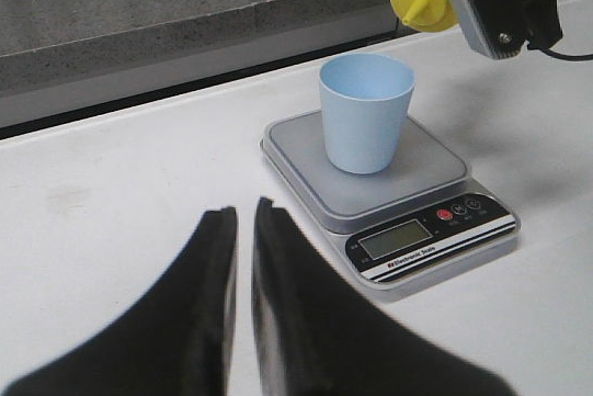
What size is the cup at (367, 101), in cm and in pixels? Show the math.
Real span ≈ 10.1 cm
Edges: (367, 53), (367, 173)
Span in the image = 173 - 53 = 120 px
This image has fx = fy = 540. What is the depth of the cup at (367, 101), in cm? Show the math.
Distance from the camera = focal length × real span / span in the image = 540 × 10.1 / 120 = 45.5 cm
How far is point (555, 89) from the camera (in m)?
0.61
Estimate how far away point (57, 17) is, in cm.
62.0
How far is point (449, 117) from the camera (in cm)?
58.1
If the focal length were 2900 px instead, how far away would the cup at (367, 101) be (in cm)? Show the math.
Distance from the camera = focal length × real span / span in the image = 2900 × 10.1 / 120 = 244.1 cm
